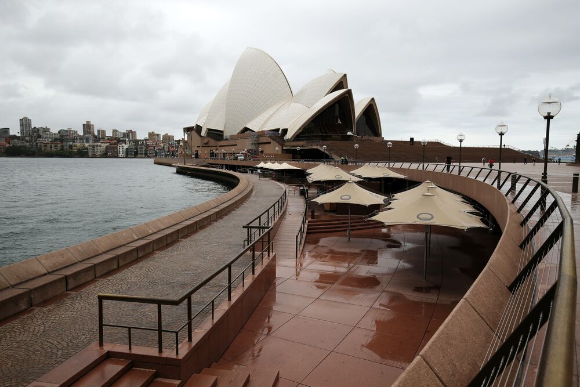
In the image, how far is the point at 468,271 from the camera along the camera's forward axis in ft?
33.3

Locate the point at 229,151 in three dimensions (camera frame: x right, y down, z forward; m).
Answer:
(-12.66, -8.81, 79.25)

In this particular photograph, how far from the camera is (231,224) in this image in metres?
13.3

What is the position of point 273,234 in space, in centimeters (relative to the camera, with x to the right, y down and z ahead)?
(-52, 128, 1184)

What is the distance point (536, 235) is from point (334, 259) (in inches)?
234

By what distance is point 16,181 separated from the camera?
164ft

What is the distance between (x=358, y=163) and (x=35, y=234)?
82.2 feet

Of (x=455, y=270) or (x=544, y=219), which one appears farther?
(x=455, y=270)

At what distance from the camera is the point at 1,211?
2595cm

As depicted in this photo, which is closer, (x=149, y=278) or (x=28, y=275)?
(x=28, y=275)

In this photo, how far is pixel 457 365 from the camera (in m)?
2.83

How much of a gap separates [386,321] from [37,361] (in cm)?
515

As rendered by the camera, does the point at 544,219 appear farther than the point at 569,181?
No

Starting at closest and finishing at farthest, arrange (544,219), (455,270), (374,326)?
(544,219)
(374,326)
(455,270)

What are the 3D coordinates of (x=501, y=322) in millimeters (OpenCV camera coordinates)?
(1910, 1163, 3395)

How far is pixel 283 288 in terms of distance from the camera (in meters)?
8.12

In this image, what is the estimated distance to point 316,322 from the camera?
648 cm

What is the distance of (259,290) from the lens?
721 centimetres

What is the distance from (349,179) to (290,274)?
11.3 meters

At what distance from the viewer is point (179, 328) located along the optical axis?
4.31 m

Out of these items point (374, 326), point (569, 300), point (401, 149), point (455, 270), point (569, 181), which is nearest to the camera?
point (569, 300)

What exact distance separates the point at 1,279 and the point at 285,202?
1316 centimetres

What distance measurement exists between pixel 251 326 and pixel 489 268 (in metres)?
3.86
